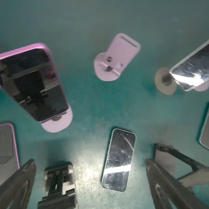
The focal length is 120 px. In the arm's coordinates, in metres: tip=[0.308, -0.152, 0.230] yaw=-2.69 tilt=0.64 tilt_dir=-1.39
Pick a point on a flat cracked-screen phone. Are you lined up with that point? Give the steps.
Flat cracked-screen phone: pixel (118, 161)
Going straight down, the gripper lands at: (74, 134)
Offset right in the picture ≈ 0.118 m
Offset up in the picture ≈ -0.068 m
Picture right, in the arm's axes = (cos(yaw), sin(yaw)) = (cos(-2.69), sin(-2.69)) = (-0.900, -0.436)
Picture up, in the arm's axes = (-sin(yaw), cos(yaw)) = (0.436, -0.900)
Move = offset right × picture right + offset up × picture up = 0.118 × (-0.900, -0.436) + (-0.068) × (0.436, -0.900) = (-0.136, 0.010) m
Target = tip + move = (0.308, -0.152) + (-0.136, 0.010) = (0.172, -0.142) m
Distance to move = √((-0.136)² + 0.010²) = 0.136 m
Lined up (within 0.02 m)? 0.136 ≥ 0.02, so no
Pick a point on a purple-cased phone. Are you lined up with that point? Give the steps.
Purple-cased phone: pixel (28, 81)
Going straight down, the gripper lands at: (74, 134)
Offset right in the picture ≈ -0.071 m
Offset up in the picture ≈ 0.083 m
Picture right, in the arm's axes = (cos(yaw), sin(yaw)) = (cos(-2.69), sin(-2.69)) = (-0.900, -0.436)
Picture up, in the arm's axes = (-sin(yaw), cos(yaw)) = (0.436, -0.900)
Move = offset right × picture right + offset up × picture up = -0.071 × (-0.900, -0.436) + 0.083 × (0.436, -0.900) = (0.100, -0.044) m
Target = tip + move = (0.308, -0.152) + (0.100, -0.044) = (0.408, -0.196) m
Distance to move = √(0.100² + (-0.044)²) = 0.109 m
Lined up (within 0.02 m)? 0.109 ≥ 0.02, so no
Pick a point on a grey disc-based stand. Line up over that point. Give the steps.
Grey disc-based stand: pixel (166, 83)
Going straight down, the gripper lands at: (74, 134)
Offset right in the picture ≈ 0.285 m
Offset up in the picture ≈ 0.141 m
Picture right, in the arm's axes = (cos(yaw), sin(yaw)) = (cos(-2.69), sin(-2.69)) = (-0.900, -0.436)
Picture up, in the arm's axes = (-sin(yaw), cos(yaw)) = (0.436, -0.900)
Move = offset right × picture right + offset up × picture up = 0.285 × (-0.900, -0.436) + 0.141 × (0.436, -0.900) = (-0.195, -0.251) m
Target = tip + move = (0.308, -0.152) + (-0.195, -0.251) = (0.113, -0.403) m
Distance to move = √((-0.195)² + (-0.251)²) = 0.318 m
Lined up to begin with (within 0.02 m)? 0.318 ≥ 0.02, so no
